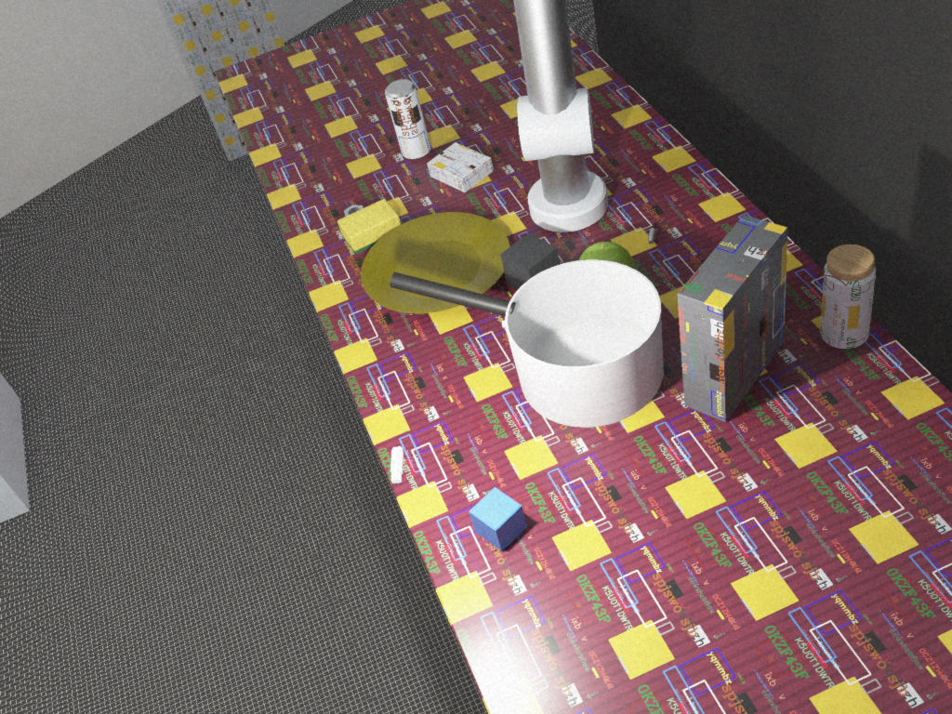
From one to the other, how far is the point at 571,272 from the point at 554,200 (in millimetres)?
244

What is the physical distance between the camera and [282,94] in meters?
2.114

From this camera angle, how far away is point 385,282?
1.635 meters

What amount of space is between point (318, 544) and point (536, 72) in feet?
3.802

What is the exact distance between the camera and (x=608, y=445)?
4.409ft

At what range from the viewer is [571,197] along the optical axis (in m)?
1.633

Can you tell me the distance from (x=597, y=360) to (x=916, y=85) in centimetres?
58.3

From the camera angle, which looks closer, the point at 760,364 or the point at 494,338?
the point at 760,364

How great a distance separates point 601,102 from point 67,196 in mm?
2130

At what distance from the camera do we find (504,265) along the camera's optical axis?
1.564m

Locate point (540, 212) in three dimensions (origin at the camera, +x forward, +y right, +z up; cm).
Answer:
(164.5, 10.1, 22.5)

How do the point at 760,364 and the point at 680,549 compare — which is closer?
the point at 680,549

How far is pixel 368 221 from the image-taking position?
1705 mm

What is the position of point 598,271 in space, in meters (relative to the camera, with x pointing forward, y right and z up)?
(1.429, 0.165, 0.116)

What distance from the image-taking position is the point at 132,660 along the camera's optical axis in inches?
83.25

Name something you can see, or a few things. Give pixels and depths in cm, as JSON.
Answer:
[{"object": "cube", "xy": [527, 259], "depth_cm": 153.3}, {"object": "plug", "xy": [397, 464], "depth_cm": 136.9}]

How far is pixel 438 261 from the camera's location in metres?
1.654

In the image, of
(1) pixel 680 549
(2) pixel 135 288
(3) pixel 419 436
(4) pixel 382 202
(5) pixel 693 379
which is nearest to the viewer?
(1) pixel 680 549
